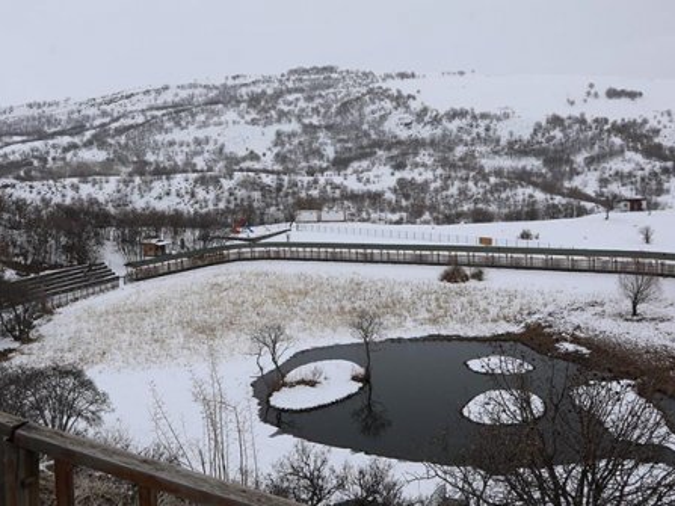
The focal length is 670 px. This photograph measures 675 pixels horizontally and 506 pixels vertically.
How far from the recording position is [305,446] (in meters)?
18.7

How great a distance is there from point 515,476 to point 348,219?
188 feet

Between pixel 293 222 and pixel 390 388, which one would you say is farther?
pixel 293 222

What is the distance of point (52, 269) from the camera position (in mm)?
47789

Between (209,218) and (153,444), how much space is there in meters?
47.4

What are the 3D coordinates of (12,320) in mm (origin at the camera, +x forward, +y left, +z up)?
(31390, 15761, -3304)

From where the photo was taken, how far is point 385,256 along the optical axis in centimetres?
4471

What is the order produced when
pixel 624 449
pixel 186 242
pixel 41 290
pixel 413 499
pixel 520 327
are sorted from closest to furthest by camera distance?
pixel 624 449, pixel 413 499, pixel 520 327, pixel 41 290, pixel 186 242

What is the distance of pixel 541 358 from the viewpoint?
2692 centimetres

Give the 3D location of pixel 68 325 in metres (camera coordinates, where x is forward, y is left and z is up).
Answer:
(32.87, 13.58, -3.67)

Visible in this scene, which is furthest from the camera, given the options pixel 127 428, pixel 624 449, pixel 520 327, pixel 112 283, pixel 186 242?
pixel 186 242

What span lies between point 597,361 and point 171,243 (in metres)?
38.9

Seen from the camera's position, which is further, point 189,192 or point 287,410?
point 189,192

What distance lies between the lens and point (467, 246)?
43887 mm

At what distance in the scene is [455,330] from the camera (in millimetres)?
31060

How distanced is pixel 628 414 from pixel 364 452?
30.5 ft

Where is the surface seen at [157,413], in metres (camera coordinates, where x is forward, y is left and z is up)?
(21.23, 5.81, -5.17)

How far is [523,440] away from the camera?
1050 cm

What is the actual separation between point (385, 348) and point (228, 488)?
87.8ft

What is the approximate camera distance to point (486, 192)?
8140 centimetres

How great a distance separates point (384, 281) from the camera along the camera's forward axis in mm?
39193

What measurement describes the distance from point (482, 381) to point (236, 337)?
11096 millimetres
